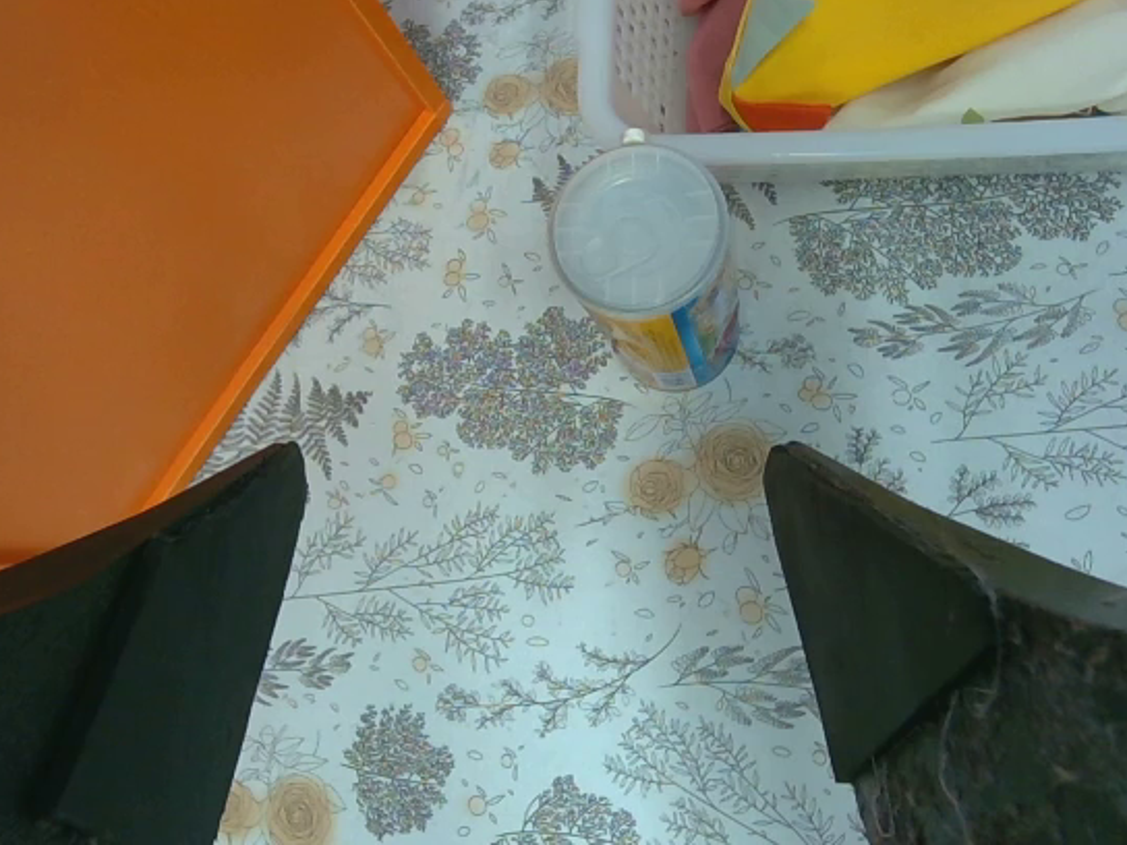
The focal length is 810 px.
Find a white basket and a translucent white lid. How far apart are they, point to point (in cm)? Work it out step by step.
White basket: at (637, 32), depth ≈ 38.6 cm
Translucent white lid: at (641, 224), depth ≈ 29.0 cm
Difference in the image plane ≈ 10.8 cm
Depth difference = 38.6 - 29.0 = 9.6 cm
Total distance = sqrt(difference in the image plane^2 + depth difference^2) = sqrt(10.8^2 + 9.6^2) = 14.4 cm
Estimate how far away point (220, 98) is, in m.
0.359
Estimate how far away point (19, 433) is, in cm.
36.7
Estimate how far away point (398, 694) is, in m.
0.415
